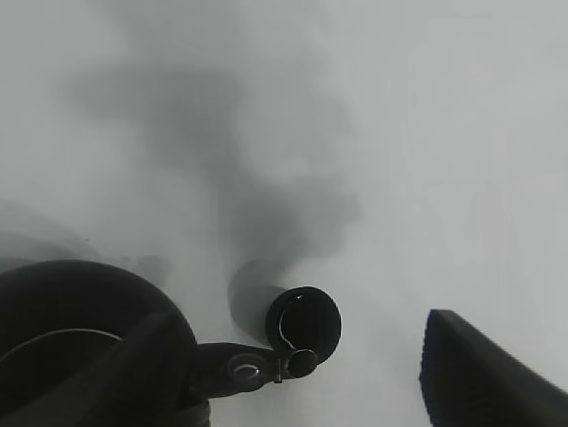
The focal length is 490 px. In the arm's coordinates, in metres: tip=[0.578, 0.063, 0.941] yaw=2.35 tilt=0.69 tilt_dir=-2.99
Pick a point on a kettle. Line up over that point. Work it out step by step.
Kettle: at (100, 381)
Spot straight below the gripper: (142, 320)
Offset right in the image: about -0.047 m
Offset up in the image: about -0.003 m
Image right, in the arm's axes = (cos(yaw), sin(yaw)) = (cos(2.35), sin(2.35)) = (-0.703, 0.711)
Image up, in the arm's axes = (-sin(yaw), cos(yaw)) = (-0.711, -0.703)
Move = offset right * image right + offset up * image up = -0.047 * (-0.703, 0.711) + (-0.003) * (-0.711, -0.703) = (0.035, -0.031) m
Target = tip + move = (0.578, 0.063) + (0.035, -0.031) = (0.613, 0.032) m
Distance to move = sqrt(0.035^2 + (-0.031)^2) = 0.047 m
Lined up already (within 0.02 m)? 0.047 >= 0.02, so no
